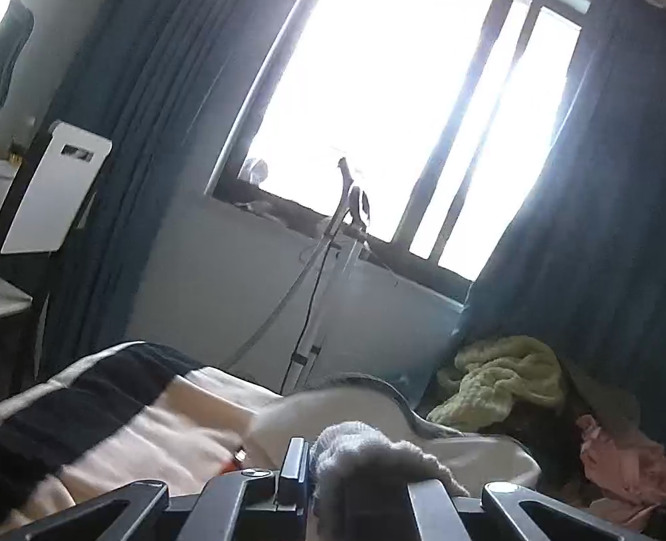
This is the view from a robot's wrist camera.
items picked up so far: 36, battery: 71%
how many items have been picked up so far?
36 items have been picked up so far.
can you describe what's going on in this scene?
it's a tilted view of a bedroom, with a striped bed in front and bright light coming in from behind. a stand with a hose is by the wall, and there's a pile of soft fabric items on the right. the gripper at the bottom has something grey and fuzzy between its jaws.
Is the garment @ (338, 407) further away from the camera than the spot @ (41, 228)? Write 1 for yes and 0 for no.
0
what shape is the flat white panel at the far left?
roughly rectangular with rounded corners
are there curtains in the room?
yes, dark curtains hang on both sides.
